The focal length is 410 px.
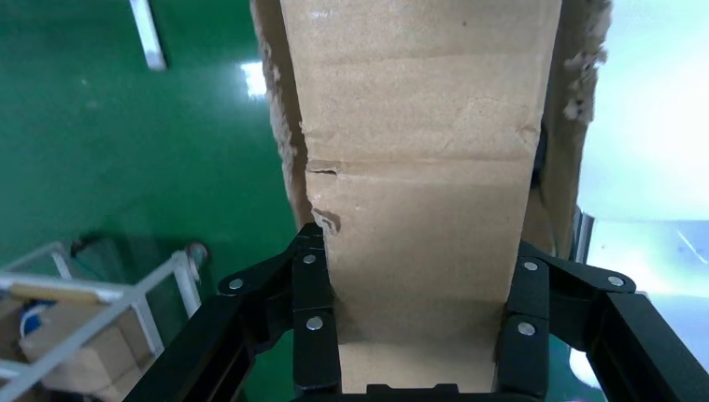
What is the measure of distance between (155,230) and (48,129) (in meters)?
0.628

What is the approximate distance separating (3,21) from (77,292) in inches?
43.47

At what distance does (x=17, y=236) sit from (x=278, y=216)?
1.653 m

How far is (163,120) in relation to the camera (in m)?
1.579

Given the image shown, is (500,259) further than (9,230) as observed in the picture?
No

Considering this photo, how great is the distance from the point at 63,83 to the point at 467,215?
2.018 metres

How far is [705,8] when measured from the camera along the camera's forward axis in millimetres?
446

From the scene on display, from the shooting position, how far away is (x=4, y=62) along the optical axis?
5.519ft

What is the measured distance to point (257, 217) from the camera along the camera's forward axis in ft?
5.473

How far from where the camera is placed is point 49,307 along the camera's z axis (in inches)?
57.63

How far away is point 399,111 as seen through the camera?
0.289 ft

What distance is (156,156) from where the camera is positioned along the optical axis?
5.486ft

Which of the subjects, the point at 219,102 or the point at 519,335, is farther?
the point at 219,102

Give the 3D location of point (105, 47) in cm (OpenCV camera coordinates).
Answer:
(-92.4, -57.0, 150.4)

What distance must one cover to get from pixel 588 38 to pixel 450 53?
0.310m

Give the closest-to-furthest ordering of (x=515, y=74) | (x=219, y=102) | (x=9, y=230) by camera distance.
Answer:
(x=515, y=74) → (x=219, y=102) → (x=9, y=230)

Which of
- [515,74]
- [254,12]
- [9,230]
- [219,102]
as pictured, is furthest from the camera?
[9,230]

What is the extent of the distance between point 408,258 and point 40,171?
7.753ft

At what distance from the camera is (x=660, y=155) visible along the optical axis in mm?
534

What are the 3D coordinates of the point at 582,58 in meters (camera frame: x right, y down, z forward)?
(0.186, -0.116, 0.327)

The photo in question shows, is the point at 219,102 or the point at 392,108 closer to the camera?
the point at 392,108

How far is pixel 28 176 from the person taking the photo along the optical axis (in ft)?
6.443

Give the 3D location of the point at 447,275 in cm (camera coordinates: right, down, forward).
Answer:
(2.4, 1.9, 10.5)
